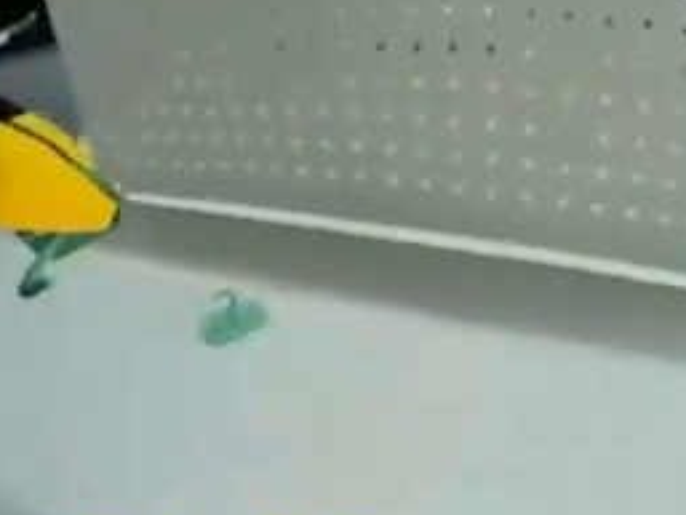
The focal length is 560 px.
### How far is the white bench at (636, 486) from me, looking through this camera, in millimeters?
246

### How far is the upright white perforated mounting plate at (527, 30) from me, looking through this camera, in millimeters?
324

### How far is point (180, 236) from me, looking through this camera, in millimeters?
486

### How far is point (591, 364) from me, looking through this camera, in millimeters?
321

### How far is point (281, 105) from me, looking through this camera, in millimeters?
426

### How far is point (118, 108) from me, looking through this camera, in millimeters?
492

